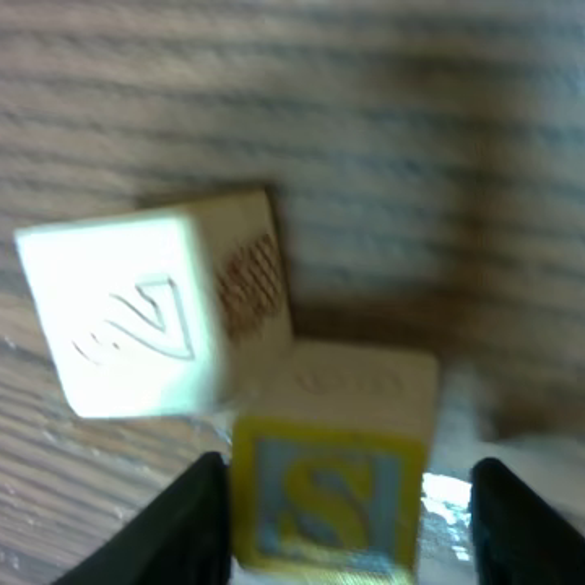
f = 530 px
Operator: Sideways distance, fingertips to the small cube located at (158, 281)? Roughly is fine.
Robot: From here, 3 centimetres left.
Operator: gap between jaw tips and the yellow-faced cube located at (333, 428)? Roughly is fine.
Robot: The yellow-faced cube located at (333, 428) is 2 centimetres away.
